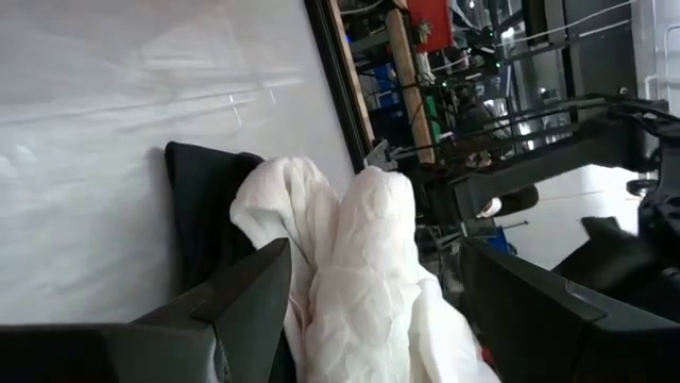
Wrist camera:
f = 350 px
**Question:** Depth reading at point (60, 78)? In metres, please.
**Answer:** 0.158 m.

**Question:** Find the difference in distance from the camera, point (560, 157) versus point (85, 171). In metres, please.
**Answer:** 0.354 m.

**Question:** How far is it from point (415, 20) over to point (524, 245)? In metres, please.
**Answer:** 3.669 m.

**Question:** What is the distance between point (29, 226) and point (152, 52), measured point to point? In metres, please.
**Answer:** 0.124 m.

